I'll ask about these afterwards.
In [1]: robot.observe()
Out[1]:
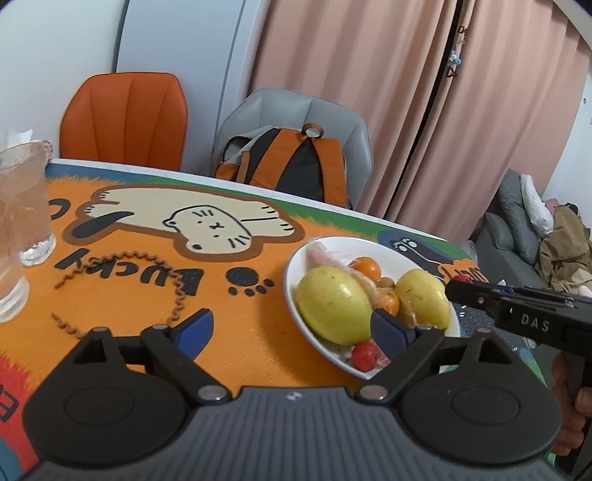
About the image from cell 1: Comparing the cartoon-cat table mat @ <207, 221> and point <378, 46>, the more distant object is point <378, 46>.
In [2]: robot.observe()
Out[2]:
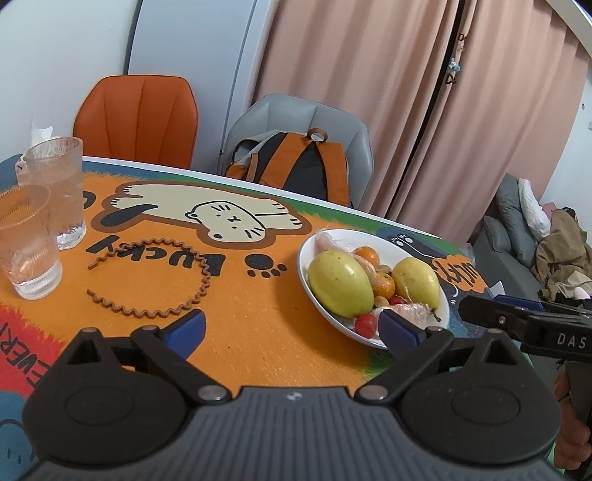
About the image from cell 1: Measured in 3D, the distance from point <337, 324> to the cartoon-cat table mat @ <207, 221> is 9.4 in.
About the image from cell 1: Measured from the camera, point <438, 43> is 41.3 in away.
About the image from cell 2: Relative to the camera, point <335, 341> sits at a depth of 11.0 in.
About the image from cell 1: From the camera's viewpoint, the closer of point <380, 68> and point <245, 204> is point <245, 204>.
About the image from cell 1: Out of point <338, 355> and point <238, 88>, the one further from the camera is point <238, 88>.
